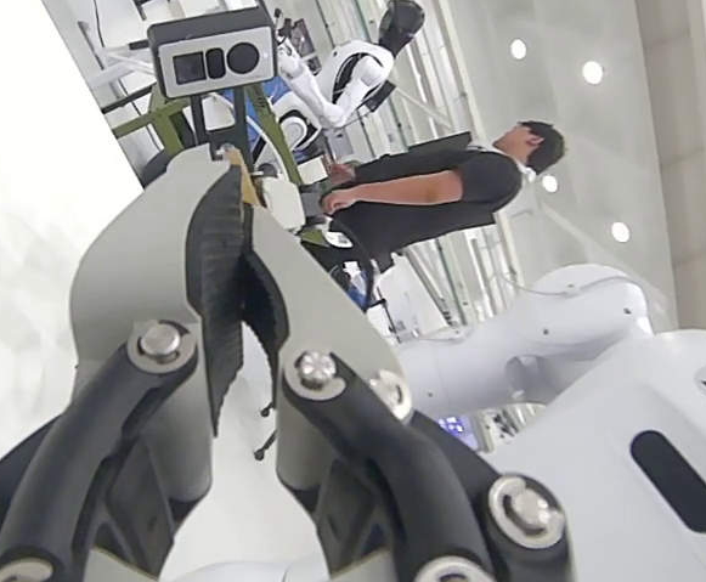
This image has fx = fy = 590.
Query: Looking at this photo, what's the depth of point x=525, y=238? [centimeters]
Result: 621.4cm
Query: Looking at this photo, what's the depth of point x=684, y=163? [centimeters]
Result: 455.8cm
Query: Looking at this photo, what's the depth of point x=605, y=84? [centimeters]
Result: 481.9cm
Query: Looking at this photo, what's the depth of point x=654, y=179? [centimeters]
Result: 489.3cm
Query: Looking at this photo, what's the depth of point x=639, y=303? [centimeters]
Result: 57.8cm
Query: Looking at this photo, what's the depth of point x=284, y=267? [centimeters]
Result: 11.3cm
